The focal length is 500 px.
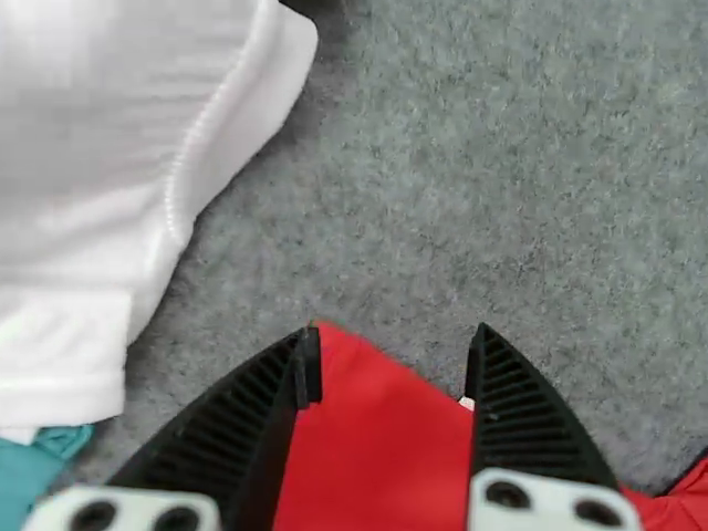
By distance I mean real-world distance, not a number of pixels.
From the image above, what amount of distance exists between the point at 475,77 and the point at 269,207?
0.293 ft

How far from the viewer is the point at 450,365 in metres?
0.199

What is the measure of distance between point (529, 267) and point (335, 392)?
0.299 feet

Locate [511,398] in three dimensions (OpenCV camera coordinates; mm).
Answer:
(34, 27, 100)

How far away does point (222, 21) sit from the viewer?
0.377 ft

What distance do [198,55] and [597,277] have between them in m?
0.175

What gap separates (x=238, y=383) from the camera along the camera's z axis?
10.6cm

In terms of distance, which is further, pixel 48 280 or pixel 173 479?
pixel 48 280

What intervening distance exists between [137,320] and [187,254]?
27mm

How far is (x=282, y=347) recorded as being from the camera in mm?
120

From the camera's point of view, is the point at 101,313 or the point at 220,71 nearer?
the point at 220,71

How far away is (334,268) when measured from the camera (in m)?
0.183

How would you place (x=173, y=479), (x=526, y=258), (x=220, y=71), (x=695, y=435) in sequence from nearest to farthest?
(x=173, y=479), (x=220, y=71), (x=526, y=258), (x=695, y=435)

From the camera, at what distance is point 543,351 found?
0.208 metres

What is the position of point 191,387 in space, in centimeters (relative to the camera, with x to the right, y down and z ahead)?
(-5.3, 4.5, 17.8)

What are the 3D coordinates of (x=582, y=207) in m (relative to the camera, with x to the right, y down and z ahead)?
(0.096, -0.022, 0.202)

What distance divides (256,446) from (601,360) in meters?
0.176

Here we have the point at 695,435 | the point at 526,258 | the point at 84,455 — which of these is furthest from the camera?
the point at 695,435

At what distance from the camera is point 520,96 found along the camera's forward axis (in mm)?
191

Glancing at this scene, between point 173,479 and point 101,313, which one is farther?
point 101,313

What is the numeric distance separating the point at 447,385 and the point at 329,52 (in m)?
0.132

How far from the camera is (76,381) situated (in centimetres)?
14.4

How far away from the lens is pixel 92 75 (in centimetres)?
10.7
